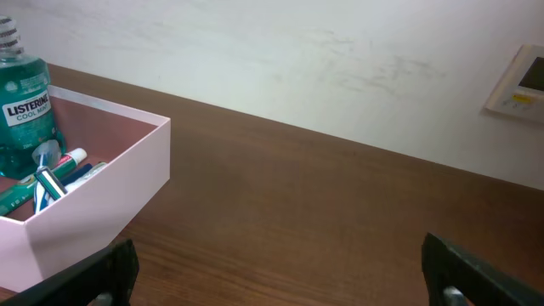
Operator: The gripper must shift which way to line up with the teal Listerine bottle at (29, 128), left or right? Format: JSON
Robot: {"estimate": "left"}
